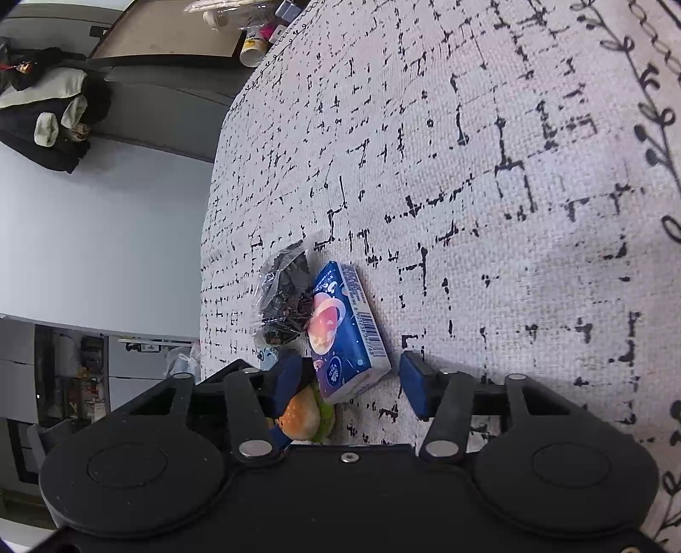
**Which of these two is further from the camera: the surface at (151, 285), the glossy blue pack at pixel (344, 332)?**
I think the surface at (151, 285).

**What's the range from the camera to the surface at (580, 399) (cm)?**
It's roughly 8 centimeters from the lens.

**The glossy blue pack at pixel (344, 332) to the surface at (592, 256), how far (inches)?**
Best guess: 5 inches.

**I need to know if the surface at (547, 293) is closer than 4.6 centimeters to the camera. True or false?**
False.

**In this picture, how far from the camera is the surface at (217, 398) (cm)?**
Its depth is about 8 centimeters.

